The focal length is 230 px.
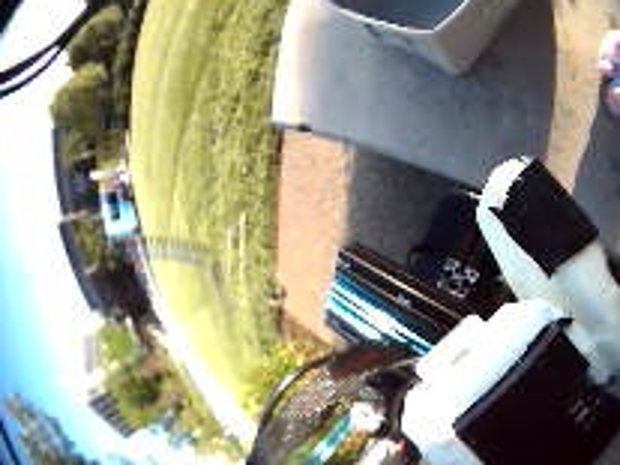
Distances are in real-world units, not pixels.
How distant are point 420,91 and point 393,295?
37.8 cm

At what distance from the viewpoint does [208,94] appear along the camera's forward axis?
2052 millimetres

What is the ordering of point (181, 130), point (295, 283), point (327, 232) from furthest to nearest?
point (181, 130), point (295, 283), point (327, 232)

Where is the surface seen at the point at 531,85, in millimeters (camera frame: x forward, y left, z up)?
(214, -338, 250)

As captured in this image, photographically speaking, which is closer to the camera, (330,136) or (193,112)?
(330,136)

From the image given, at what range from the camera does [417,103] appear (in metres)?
0.372

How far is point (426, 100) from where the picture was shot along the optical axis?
1.171 feet

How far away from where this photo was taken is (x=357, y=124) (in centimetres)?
48.1

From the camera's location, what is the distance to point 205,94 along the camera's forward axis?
2.107 m

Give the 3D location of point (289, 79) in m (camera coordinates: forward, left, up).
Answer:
(0.580, 0.075, 0.426)

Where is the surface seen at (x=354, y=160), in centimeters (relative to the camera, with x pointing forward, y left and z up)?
(112.8, -22.0, 37.0)

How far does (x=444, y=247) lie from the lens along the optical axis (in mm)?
594

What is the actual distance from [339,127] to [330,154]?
73.3cm

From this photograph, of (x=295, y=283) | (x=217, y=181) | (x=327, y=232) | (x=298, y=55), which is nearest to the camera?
(x=298, y=55)

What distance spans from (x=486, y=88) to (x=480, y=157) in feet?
0.411

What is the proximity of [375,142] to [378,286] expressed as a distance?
12.23 inches

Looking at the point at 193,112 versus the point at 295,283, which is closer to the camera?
the point at 295,283

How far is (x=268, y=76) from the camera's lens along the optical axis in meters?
1.366

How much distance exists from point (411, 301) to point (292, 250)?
1.456 m

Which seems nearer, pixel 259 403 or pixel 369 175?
pixel 369 175

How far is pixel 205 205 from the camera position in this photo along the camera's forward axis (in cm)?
274.4

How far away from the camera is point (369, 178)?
1.094 m

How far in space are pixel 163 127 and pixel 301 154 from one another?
333.4cm
